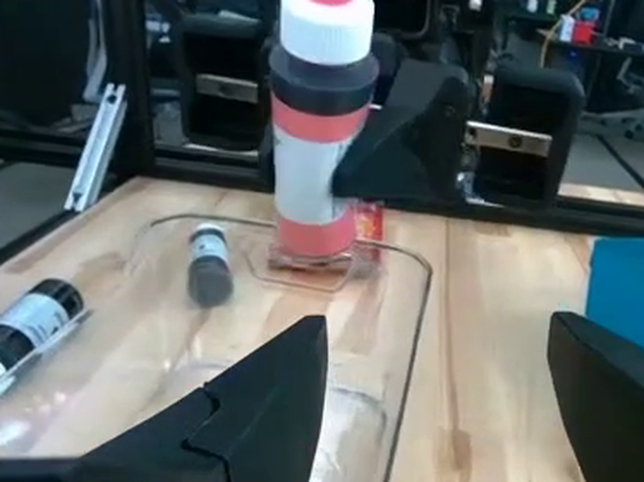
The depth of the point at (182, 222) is 23.4 in.
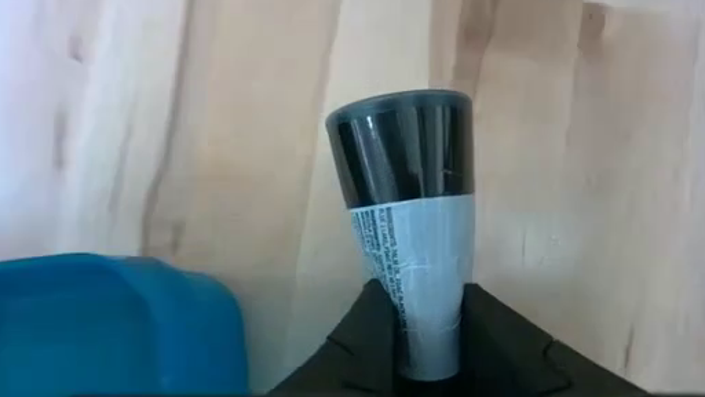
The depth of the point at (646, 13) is 6.1 in.
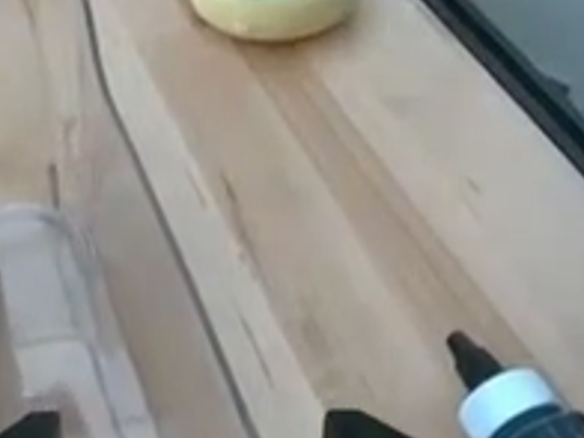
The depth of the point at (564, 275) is 14.6 in.
